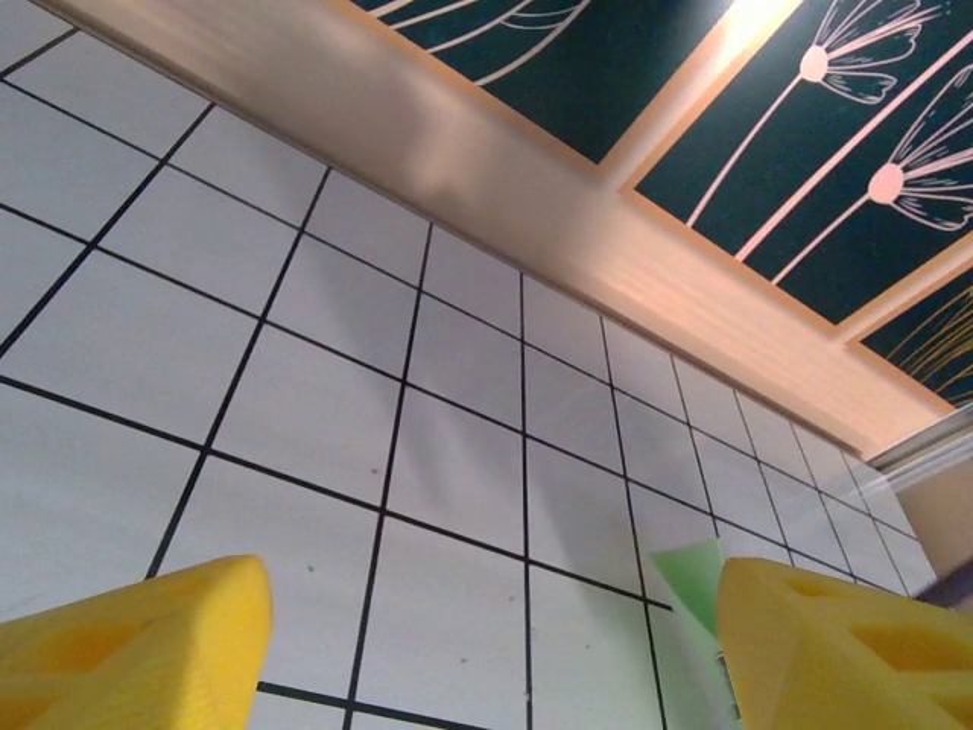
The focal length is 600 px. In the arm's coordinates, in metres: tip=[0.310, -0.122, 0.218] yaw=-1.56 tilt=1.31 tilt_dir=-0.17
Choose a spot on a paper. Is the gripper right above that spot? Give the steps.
Paper: at (692, 581)
Where the gripper would land: below the picture
Gap right in the picture ≈ 0.314 m
Gap up in the picture ≈ 0.165 m
Picture right, in the arm's axes = (cos(yaw), sin(yaw)) = (cos(-1.56), sin(-1.56)) = (0.011, -1.000)
Picture up, in the arm's axes = (-sin(yaw), cos(yaw)) = (1.000, 0.011)
Move = gap right * picture right + gap up * picture up = 0.314 * (0.011, -1.000) + 0.165 * (1.000, 0.011) = (0.168, -0.312) m
New position = tip + move = (0.310, -0.122) + (0.168, -0.312) = (0.478, -0.434) m
Length of the move = sqrt(0.168^2 + (-0.312)^2) = 0.354 m
Lined up (within 0.02 m)? 0.354 >= 0.02, so no
